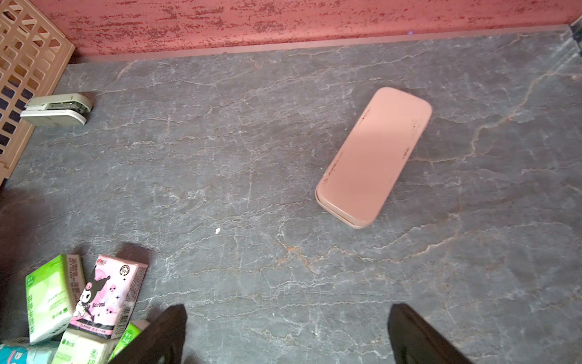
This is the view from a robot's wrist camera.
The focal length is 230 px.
Query: Compute the depth of pixel (222, 51) in camera coordinates.
Result: About 0.413 metres
Query: How far away from the viewer does the pocket tissues at (100, 299) sit?
Result: About 0.244 metres
Query: Can you estimate how far pixel (140, 163) is from the stapler at (58, 108)?
Result: About 0.177 metres
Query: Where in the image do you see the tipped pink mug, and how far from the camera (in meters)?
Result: Tipped pink mug not visible
